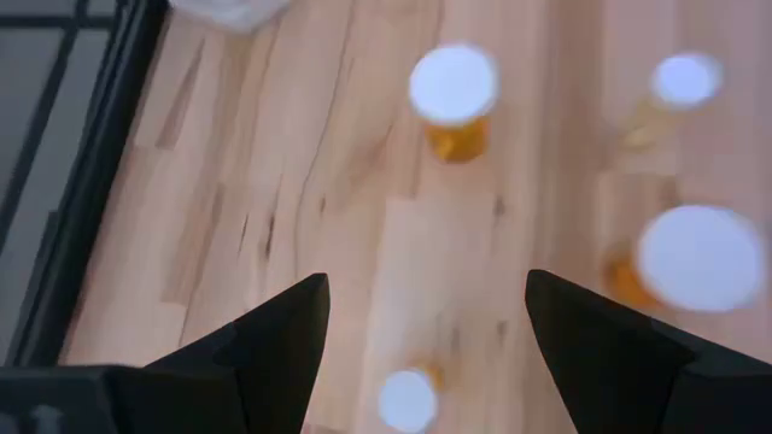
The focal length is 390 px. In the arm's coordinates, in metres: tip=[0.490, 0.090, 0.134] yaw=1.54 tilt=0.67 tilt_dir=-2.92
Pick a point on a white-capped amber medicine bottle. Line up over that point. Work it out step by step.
White-capped amber medicine bottle: pixel (454, 77)
Going straight down, the gripper lands at: (452, 316)
Error right in the picture: about 0.010 m
Error up in the picture: about 0.119 m
Picture right, in the arm's axes = (cos(yaw), sin(yaw)) = (cos(1.54), sin(1.54)) = (0.031, 1.000)
Picture up, in the arm's axes = (-sin(yaw), cos(yaw)) = (-1.000, 0.031)
Move = error right * picture right + error up * picture up = 0.010 * (0.031, 1.000) + 0.119 * (-1.000, 0.031) = (-0.119, 0.014) m
Goal = tip + move = (0.490, 0.090) + (-0.119, 0.014) = (0.371, 0.104) m
Length of the move = sqrt((-0.119)^2 + 0.014^2) = 0.120 m
Lined up to begin with (within 0.02 m)? 0.120 >= 0.02, so no
